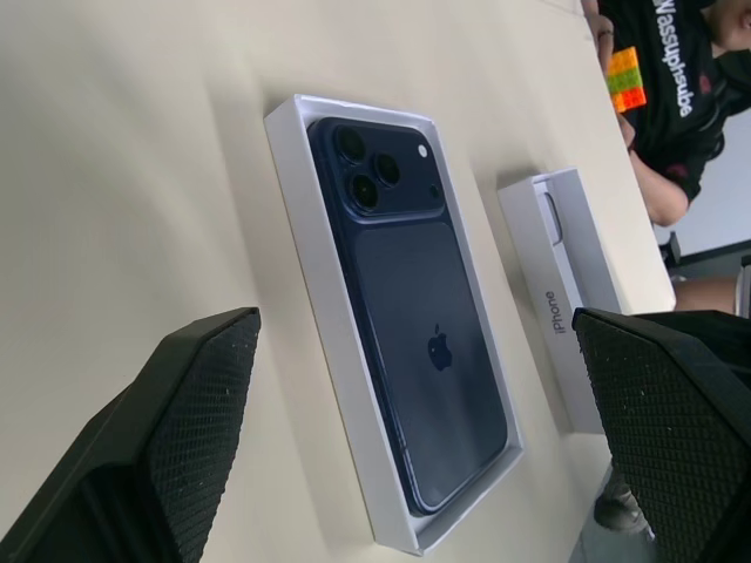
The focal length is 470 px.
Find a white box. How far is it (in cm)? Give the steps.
Location: (306, 216)
Edge pixels: (344, 102), (457, 523)
Span in the image = sqrt((457 - 344)**2 + (523 - 102)**2) = 436 px
Real span ~ 17.2 cm
Depth = focal length * real span / span in the image = 470 * 17.2 / 436 = 18.5 cm
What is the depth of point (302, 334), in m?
0.165
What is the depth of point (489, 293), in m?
0.264
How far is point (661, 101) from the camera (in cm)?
100.0
